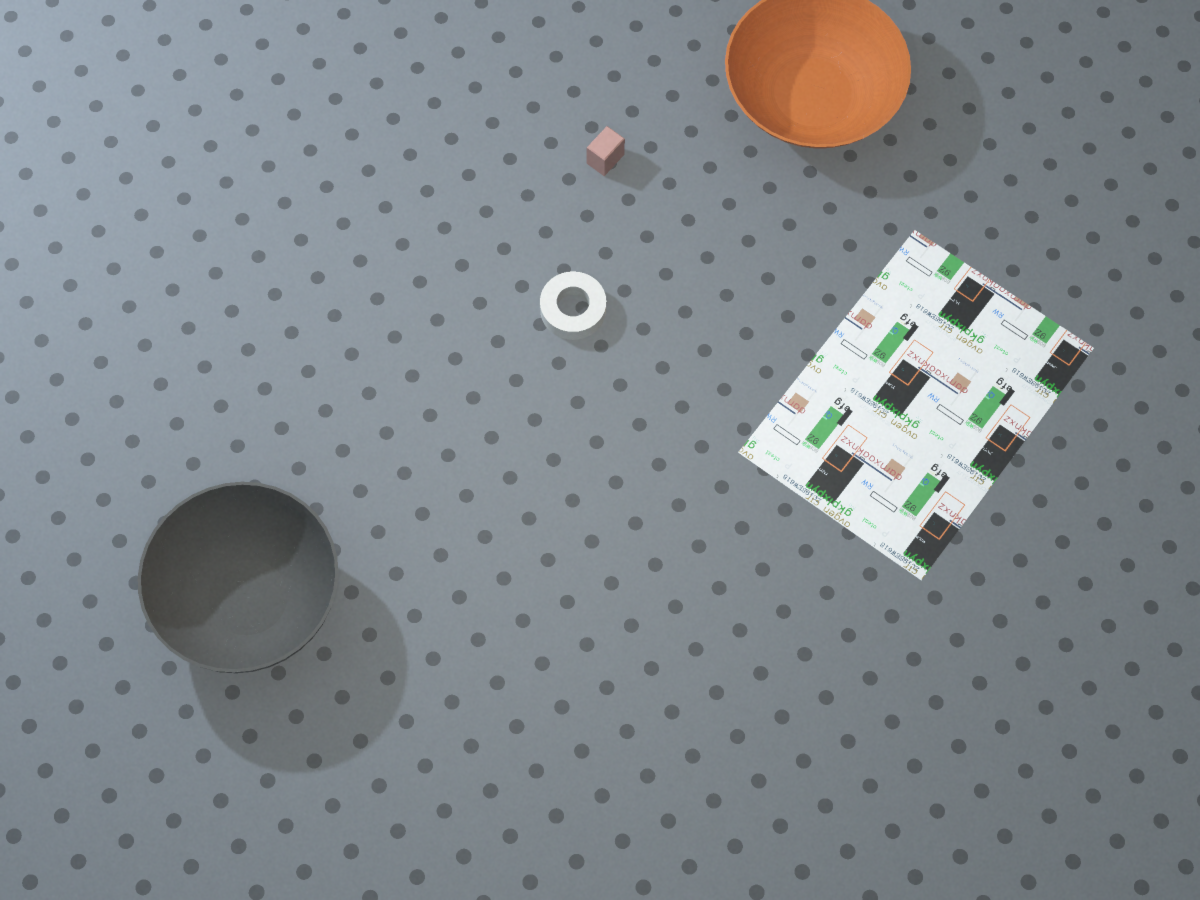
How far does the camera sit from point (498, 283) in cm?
220.1

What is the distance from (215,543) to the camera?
6.842ft

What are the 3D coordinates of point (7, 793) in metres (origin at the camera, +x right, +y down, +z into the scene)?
(-0.529, 0.307, 2.013)

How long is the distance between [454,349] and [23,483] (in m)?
0.43

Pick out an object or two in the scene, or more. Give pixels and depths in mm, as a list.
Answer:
- bowl [818,70]: 2287 mm

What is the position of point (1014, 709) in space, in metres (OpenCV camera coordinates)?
(0.377, 0.236, 2.049)

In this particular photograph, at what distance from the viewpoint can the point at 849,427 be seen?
7.048 ft

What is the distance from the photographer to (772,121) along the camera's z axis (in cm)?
225.6

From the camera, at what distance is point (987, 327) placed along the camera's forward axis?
218.8cm

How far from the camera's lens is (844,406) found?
84.89 inches

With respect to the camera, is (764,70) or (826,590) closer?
(826,590)

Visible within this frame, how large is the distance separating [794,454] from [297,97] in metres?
0.62

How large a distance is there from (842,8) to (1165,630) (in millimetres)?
699

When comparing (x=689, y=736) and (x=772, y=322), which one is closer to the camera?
(x=689, y=736)

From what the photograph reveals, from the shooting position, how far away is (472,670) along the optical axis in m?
2.06

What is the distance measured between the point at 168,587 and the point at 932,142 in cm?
87.1

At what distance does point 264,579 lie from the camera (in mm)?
2084
